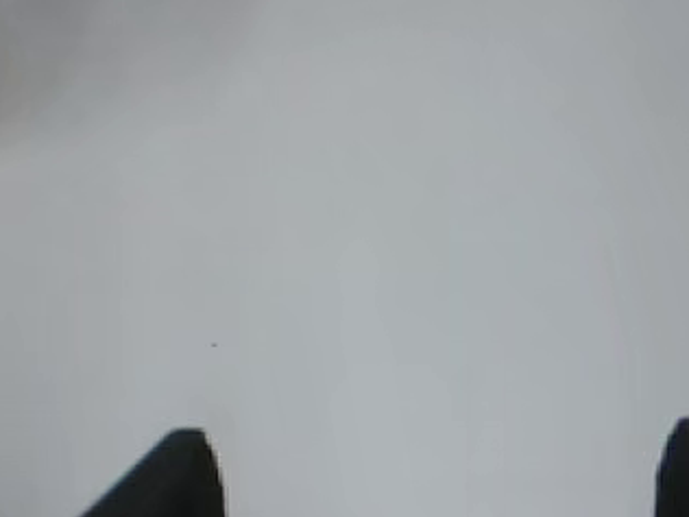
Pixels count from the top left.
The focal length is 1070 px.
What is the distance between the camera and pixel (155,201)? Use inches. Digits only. 19.3
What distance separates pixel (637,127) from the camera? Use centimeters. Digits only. 48.1
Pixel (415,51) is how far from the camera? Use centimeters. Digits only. 52.9
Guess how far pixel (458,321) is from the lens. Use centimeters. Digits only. 42.9
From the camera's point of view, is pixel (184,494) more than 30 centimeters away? no
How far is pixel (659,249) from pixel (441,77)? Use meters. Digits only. 0.143
